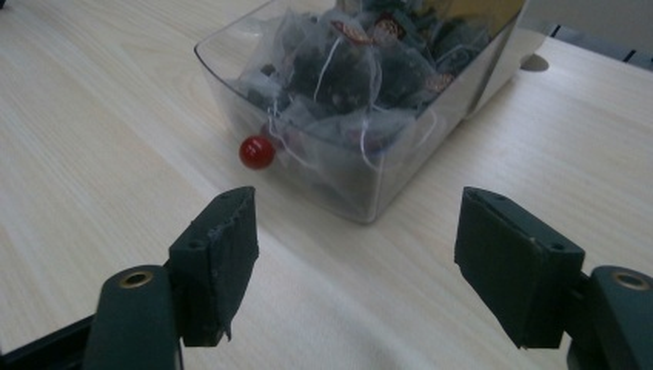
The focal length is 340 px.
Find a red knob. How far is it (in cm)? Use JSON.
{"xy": [256, 151], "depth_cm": 16.4}
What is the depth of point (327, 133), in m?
0.151
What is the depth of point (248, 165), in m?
0.166
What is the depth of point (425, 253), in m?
0.174
